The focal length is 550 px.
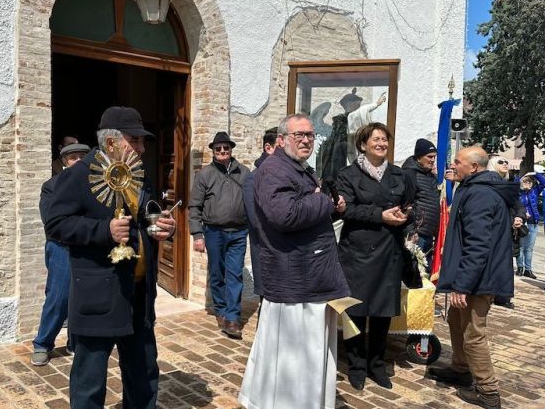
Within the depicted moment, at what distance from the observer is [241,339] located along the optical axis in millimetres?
5445

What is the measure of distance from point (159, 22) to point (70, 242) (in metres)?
3.76

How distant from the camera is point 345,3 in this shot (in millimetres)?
7927

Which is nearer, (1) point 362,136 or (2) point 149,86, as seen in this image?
(1) point 362,136

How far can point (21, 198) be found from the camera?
192 inches

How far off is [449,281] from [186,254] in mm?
3513

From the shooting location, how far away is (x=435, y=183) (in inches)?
237

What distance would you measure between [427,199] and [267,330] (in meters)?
3.15

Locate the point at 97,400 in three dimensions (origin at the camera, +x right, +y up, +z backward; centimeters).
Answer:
(-93, -104, -289)

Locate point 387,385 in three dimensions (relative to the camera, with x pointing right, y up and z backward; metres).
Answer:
(0.90, -1.42, -4.41)

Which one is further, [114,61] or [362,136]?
[114,61]

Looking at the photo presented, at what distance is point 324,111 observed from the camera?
696 cm

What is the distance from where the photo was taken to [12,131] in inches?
191

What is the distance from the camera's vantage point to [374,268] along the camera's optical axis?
429cm

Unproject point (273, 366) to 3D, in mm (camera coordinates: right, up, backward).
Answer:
(3, -970, -3321)

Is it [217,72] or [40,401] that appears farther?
[217,72]

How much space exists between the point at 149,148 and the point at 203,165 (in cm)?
125

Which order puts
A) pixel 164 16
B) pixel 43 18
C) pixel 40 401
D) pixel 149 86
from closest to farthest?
pixel 40 401
pixel 43 18
pixel 164 16
pixel 149 86

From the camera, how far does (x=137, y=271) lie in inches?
117

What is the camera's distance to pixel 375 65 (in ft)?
20.8

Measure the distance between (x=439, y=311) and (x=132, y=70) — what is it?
18.1 ft

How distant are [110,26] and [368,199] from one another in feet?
11.5

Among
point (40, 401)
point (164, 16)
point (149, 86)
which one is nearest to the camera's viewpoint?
point (40, 401)
